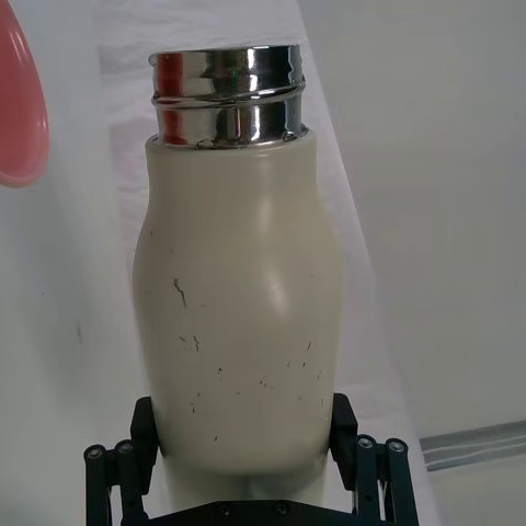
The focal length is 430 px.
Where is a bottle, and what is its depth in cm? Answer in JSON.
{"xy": [236, 279], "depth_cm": 12.1}
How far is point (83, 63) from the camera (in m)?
0.515
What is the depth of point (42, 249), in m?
0.310
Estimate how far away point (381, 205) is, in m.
0.761
